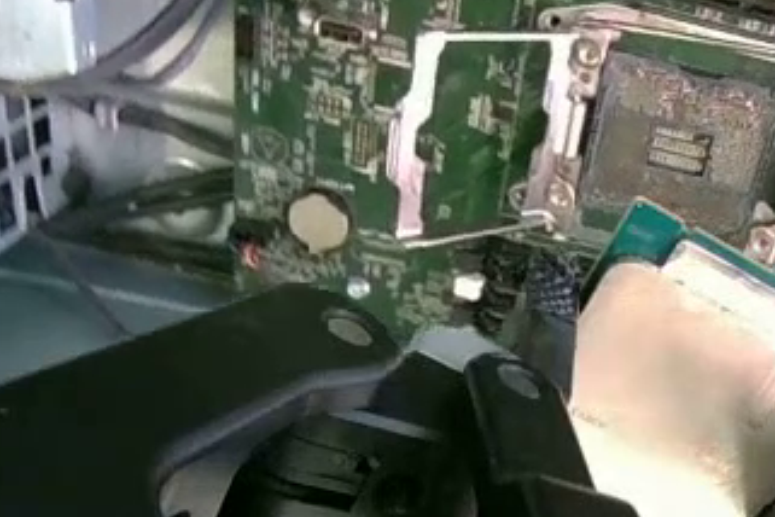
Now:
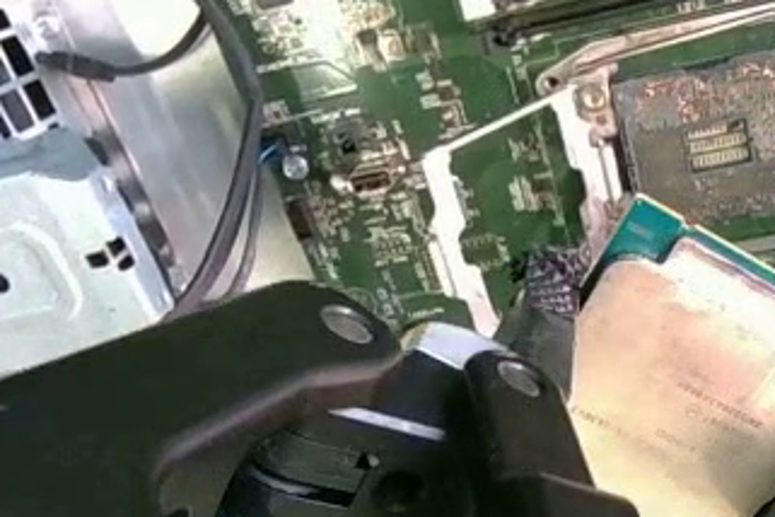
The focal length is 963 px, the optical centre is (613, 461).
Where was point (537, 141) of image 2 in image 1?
[516, 69]
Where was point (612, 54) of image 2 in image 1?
[621, 22]
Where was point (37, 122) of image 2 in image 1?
out of view
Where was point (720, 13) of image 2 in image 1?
[730, 33]
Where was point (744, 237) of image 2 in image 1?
hidden
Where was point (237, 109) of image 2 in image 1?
out of view
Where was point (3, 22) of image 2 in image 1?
out of view
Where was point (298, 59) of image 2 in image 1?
out of view
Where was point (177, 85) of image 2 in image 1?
out of view
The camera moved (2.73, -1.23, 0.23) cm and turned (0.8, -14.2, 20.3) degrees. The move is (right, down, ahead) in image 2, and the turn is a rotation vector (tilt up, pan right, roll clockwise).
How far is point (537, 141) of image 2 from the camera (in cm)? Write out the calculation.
In image 1: (516, 69)
Lens distortion: small
Corrected for the turn = (516, 69) rotated by (-0.8, 14.2, -20.3) degrees = (624, 104)
Disparity in x = 624 - 537 = 87 px
Pixels from centre = 624 - 613 = 11 px
Depth = (focal length × move right - pixels from centre × move ahead) / disparity = (963 × 2.73 - 11 × 0.23) / 87 = (2628.99 - 2.53) / 87 = 2626.46 / 87 = 30.2 cm
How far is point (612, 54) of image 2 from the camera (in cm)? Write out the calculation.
In image 1: (621, 22)
Lens distortion: small
Corrected for the turn = (621, 22) rotated by (-0.8, 14.2, -20.3) degrees = (705, 15)
Disparity in x = 705 - 612 = 93 px
Pixels from centre = 705 - 613 = 92 px
Depth = (focal length × move right - pixels from centre × move ahead) / disparity = (963 × 2.73 - 92 × 0.23) / 93 = (2628.99 - 21.16) / 93 = 2607.83 / 93 = 28.0 cm
